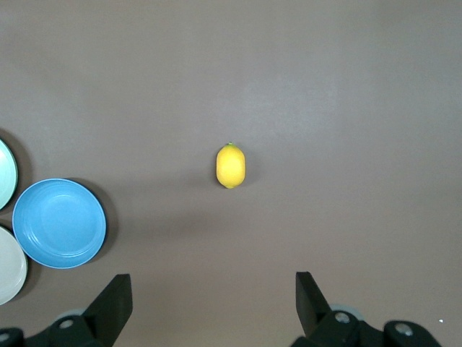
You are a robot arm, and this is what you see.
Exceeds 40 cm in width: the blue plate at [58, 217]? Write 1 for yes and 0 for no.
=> 0
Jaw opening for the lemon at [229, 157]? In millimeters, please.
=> 54 mm
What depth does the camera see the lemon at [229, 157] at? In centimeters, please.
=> 52.9 cm
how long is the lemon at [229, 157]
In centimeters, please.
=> 8.9 cm
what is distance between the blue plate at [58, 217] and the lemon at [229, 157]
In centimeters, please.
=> 39.9 cm
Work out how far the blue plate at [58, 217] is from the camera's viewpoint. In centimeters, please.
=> 60.2 cm
